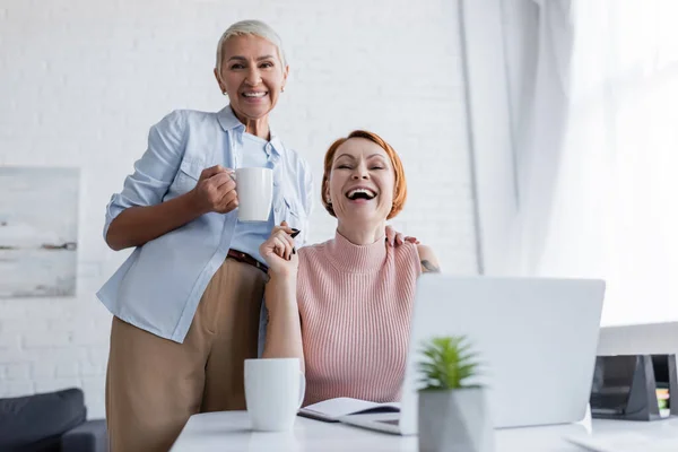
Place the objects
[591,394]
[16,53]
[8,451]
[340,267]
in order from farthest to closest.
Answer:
[16,53] → [8,451] → [340,267] → [591,394]

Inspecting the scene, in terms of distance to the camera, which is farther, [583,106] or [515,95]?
[515,95]

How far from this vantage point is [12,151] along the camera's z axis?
3.25 meters

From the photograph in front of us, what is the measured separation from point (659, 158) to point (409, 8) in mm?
1692

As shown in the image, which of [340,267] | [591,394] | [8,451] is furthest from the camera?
[8,451]

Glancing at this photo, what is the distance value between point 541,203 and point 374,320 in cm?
218

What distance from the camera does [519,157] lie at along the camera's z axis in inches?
146

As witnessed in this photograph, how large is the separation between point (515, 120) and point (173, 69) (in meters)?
1.83

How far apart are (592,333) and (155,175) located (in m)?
1.08

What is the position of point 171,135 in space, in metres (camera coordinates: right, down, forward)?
(-0.40, -0.21, 1.63)

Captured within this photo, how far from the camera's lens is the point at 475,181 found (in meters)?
3.64

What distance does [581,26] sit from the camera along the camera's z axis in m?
3.19

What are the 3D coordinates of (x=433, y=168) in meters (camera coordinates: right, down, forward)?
(0.50, -0.30, 3.62)

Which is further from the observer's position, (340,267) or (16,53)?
(16,53)

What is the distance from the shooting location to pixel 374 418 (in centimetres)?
95

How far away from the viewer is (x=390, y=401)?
4.68ft

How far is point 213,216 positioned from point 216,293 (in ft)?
0.60

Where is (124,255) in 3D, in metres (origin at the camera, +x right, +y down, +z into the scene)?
(-1.01, 0.14, 3.26)

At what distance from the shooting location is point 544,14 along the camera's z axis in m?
3.55

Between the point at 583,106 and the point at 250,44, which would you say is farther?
the point at 583,106

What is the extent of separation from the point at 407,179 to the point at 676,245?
1.39 metres

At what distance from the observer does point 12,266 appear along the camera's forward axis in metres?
3.16

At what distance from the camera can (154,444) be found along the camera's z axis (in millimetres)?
1422
